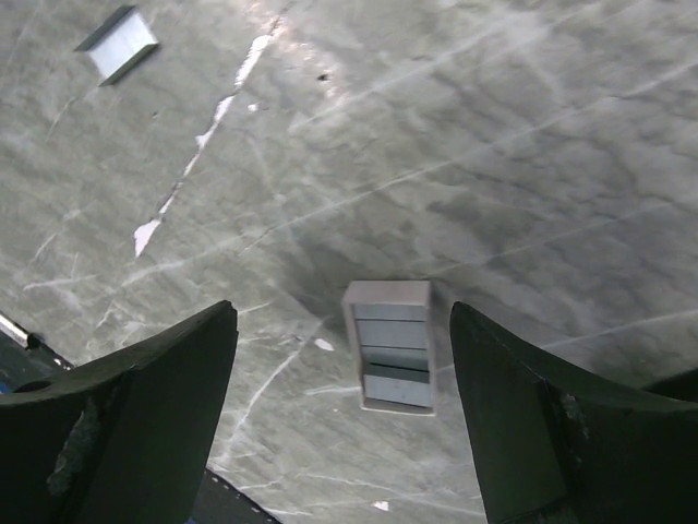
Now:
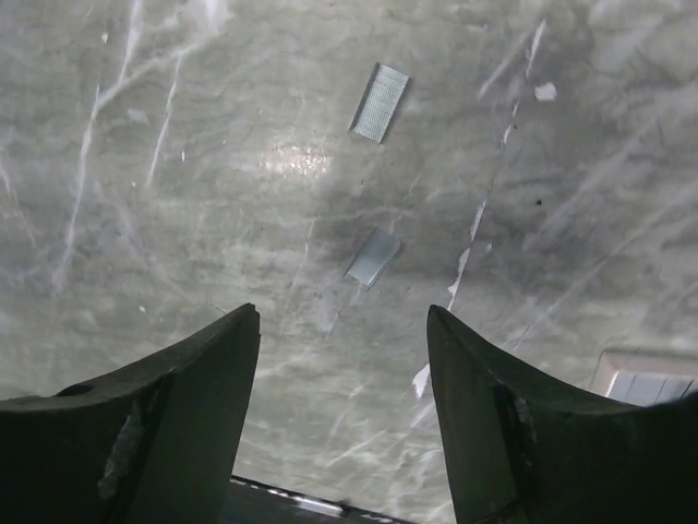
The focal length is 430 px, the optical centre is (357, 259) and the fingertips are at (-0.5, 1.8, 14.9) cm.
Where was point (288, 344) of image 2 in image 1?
[4, 114]
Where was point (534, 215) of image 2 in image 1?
[312, 93]
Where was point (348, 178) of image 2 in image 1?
out of view
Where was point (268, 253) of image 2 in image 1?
out of view
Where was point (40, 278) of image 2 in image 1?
out of view
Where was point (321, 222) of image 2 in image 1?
out of view
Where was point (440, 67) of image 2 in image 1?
out of view
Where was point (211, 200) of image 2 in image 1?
out of view
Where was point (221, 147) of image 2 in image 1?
out of view
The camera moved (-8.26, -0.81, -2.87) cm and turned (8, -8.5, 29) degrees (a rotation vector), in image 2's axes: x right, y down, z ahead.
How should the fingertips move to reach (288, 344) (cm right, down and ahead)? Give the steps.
In image 1: (4, 114)
Lens distortion: small
Without the rotation = (4, 114) rotated by (-8, 8.5, -29) degrees = (92, 338)
Disparity in x = 92 − 288 = -196 px
Pixels from centre = 92 − 357 = -265 px
Depth = (focal length × move right − pixels from centre × move ahead) / disparity = (430 × (-8.26) − (-265) × (-2.87)) / (-196) = (-3551.8 − 760.55) / (-196) = -4312.35 / (-196) = 22.0 cm
Right of the camera = (x − centre x) × depth / focal length = (288 − 357) × 22.0 / 430 = -3.5 cm
Down from the camera = (y − centre y) × depth / focal length = (344 − 259) × 22.0 / 430 = 4.3 cm
From the fingertips = (right, down, depth) − fingertips = (-3.5, 4.3, 22.0) − (-0.5, 1.8, 14.9) = (-3.0, 2.5, 7.1) cm
Between the fingers? no
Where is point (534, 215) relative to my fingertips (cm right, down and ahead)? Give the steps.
In image 1: (312, 93)
Lens distortion: small
Without the rotation = (312, 93) rotated by (-8, 8.5, -29) degrees = (318, 183)
Disparity in x = 318 − 534 = -216 px
Pixels from centre = 318 − 357 = -39 px
Depth = (focal length × move right − pixels from centre × move ahead) / disparity = (430 × (-8.26) − (-39) × (-2.87)) / (-216) = (-3551.8 − 111.93) / (-216) = -3663.73 / (-216) = 17.0 cm
Right of the camera = (x − centre x) × depth / focal length = (534 − 357) × 17.0 / 430 = 7.0 cm
Down from the camera = (y − centre y) × depth / focal length = (215 − 259) × 17.0 / 430 = -1.7 cm
From the fingertips = (right, down, depth) − fingertips = (7.0, -1.7, 17.0) − (-0.5, 1.8, 14.9) = (7.5, -3.5, 2.1) cm
Between the fingers? no
